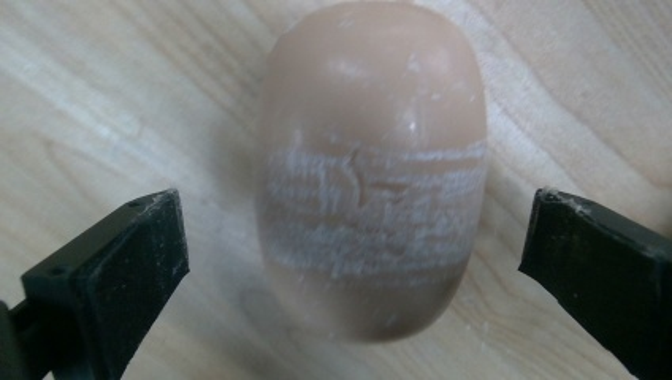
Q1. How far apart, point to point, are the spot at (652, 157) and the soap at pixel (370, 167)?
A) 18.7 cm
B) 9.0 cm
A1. B)

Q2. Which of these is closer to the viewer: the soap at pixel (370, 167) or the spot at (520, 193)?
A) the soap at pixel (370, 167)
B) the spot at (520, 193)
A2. A)

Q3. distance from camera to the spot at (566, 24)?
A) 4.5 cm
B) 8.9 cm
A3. B)

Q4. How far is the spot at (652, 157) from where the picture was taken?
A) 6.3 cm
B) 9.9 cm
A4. B)

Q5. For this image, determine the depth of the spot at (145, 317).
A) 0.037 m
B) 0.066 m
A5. B)

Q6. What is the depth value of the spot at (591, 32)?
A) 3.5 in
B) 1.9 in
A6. A)

